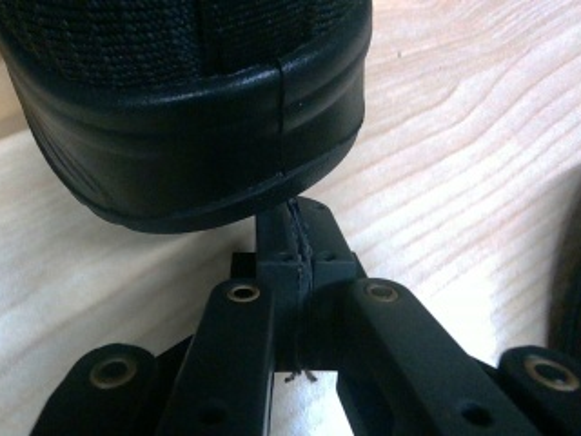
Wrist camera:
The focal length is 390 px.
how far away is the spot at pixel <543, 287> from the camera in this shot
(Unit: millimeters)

135 mm

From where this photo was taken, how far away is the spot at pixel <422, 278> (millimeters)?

128 mm

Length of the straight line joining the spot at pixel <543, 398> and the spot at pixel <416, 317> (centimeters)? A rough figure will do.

2 cm

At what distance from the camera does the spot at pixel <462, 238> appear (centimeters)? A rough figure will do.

14 cm

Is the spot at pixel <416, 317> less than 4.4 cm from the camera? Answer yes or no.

no

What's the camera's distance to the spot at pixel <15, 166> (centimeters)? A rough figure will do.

12 cm

